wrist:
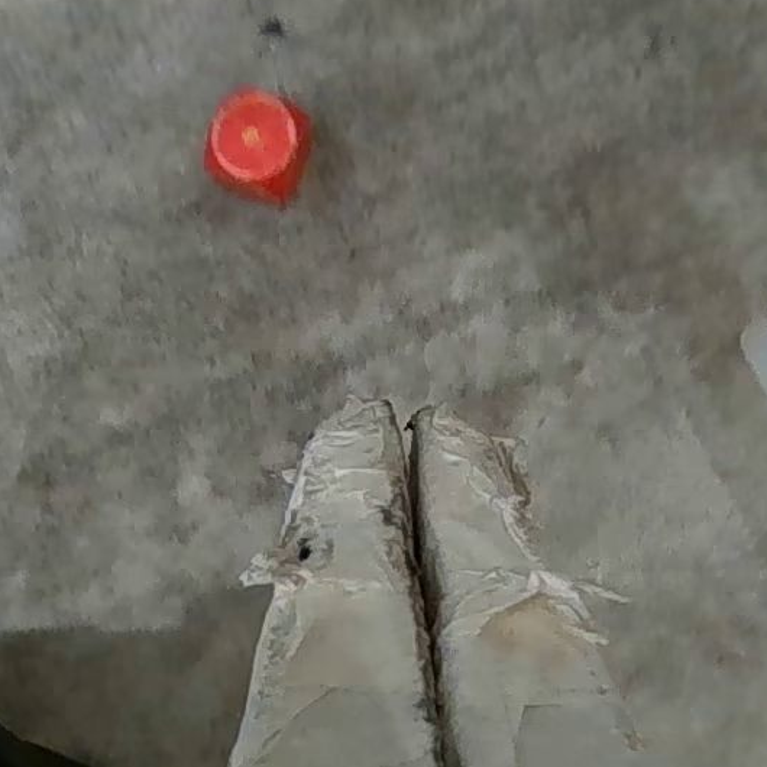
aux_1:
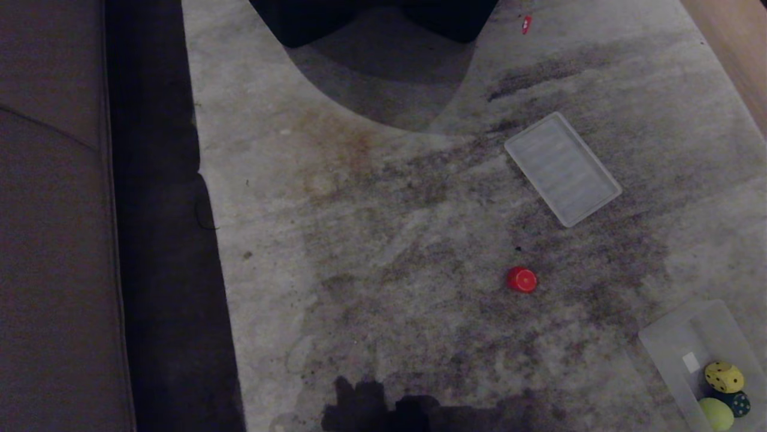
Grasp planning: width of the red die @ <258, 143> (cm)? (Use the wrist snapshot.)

Approximately 6 cm

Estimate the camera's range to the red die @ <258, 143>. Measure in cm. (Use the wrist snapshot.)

Approximately 51 cm

